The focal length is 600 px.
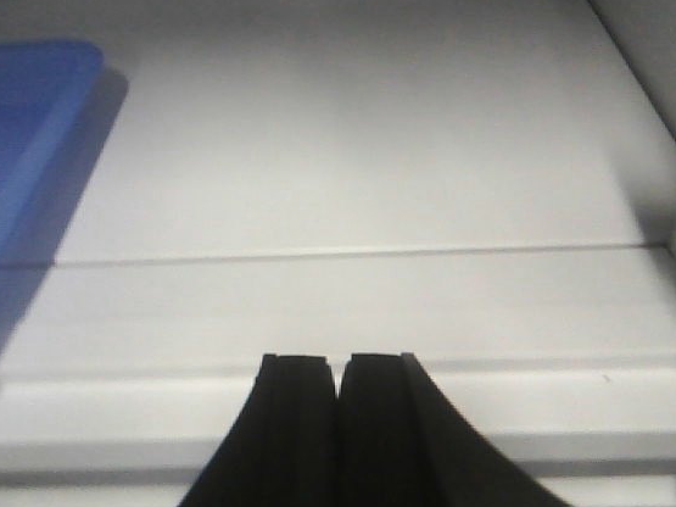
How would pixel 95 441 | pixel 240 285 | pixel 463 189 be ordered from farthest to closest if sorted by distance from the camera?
pixel 463 189 > pixel 240 285 > pixel 95 441

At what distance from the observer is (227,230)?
27.5 cm

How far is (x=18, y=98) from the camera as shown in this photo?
0.352 m

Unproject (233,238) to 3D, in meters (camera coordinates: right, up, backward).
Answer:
(-0.047, 0.007, -0.272)

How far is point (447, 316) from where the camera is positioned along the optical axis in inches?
9.17

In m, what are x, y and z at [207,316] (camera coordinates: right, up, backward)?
(-0.053, -0.025, -0.244)

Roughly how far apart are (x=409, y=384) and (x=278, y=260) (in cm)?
16.0

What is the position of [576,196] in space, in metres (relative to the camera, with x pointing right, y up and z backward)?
(0.107, 0.025, -0.270)

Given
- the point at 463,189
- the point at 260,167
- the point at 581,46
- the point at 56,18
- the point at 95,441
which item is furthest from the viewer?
the point at 56,18

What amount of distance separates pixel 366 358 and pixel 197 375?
0.126m

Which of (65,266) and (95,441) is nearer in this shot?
(95,441)

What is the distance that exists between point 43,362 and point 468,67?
269 mm

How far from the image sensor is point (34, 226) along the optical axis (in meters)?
0.290

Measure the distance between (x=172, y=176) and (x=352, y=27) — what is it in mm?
172

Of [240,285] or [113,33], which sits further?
[113,33]

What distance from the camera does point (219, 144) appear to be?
0.321 meters

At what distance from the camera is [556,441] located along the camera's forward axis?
21.0 cm

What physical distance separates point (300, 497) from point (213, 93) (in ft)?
1.013

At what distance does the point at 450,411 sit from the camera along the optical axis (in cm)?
10.0

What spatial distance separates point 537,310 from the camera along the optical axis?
233 millimetres

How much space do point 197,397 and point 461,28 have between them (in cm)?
28.6

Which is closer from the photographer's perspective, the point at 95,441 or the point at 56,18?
the point at 95,441

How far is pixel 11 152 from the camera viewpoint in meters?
0.324
